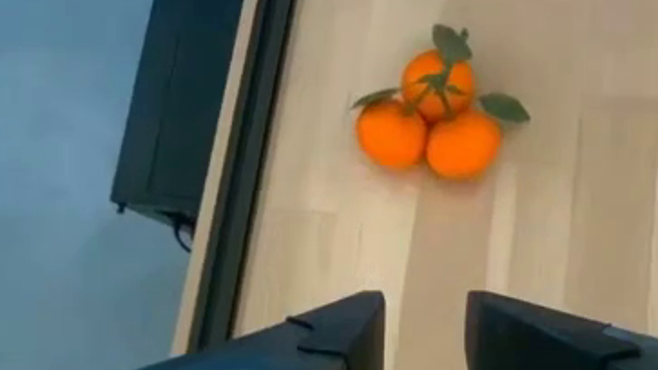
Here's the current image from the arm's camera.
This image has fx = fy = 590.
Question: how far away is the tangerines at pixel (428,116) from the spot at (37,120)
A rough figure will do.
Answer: About 1309 mm.

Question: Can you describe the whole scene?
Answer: Seen from above, three bright orange citrus fruits with green leaves sit clustered together on a pale wooden surface, with two dark gripper jaws reaching in from the bottom. A dark strip runs along the left side of the wood. Beyond it are a black boxy object with a cable and a plain blue-grey area.

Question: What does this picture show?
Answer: A robot's or hand-held gripper's two dark jaws point toward three small orange citrus fruits with green leaves on a light wooden surface.

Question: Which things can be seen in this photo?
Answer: Three orange citrus fruits with green leaves, a light wooden surface with a dark strip along its edge, a black boxy object with a cable, and two dark gripper jaws.

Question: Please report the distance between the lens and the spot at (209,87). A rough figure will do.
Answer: Around 859 mm.

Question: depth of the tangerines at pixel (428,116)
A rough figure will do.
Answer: 351 mm from the camera.

